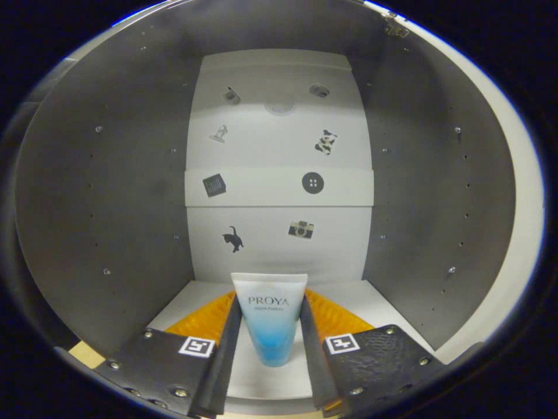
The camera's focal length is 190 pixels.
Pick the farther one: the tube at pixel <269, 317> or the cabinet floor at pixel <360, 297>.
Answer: The cabinet floor
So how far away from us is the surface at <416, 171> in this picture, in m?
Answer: 0.196 m
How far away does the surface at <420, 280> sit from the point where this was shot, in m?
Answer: 0.172 m
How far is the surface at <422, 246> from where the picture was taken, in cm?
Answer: 18.2 cm
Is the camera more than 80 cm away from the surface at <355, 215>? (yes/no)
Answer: No
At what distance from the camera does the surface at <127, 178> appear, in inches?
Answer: 6.4 in
